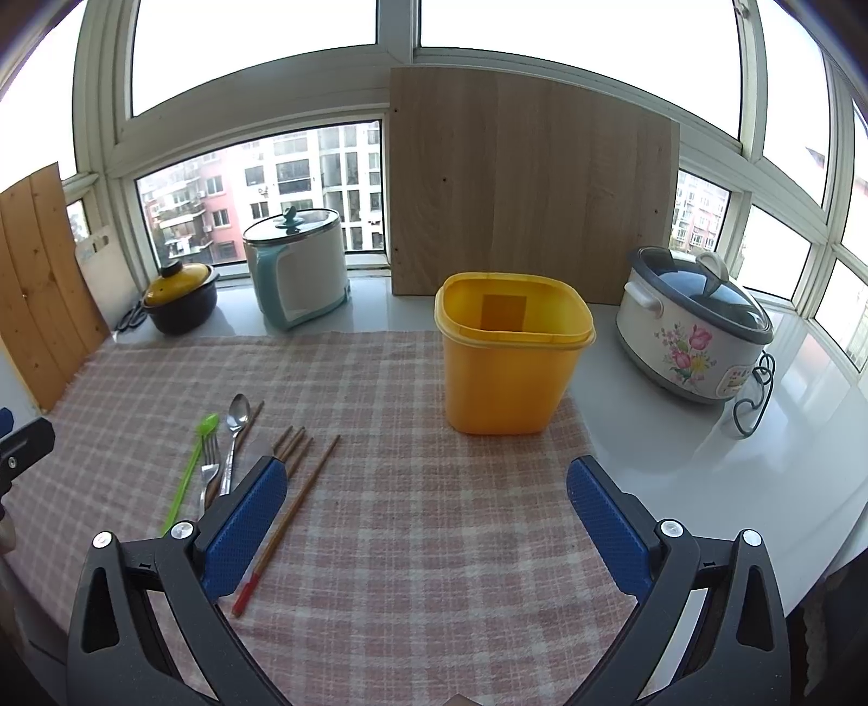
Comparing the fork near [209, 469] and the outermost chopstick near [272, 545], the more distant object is the fork.
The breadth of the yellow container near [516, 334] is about 12.0 cm.
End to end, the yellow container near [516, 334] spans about 17.0 cm.
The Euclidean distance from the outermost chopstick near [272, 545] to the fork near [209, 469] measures 12.5 cm.
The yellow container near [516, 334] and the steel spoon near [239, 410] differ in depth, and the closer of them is the yellow container.
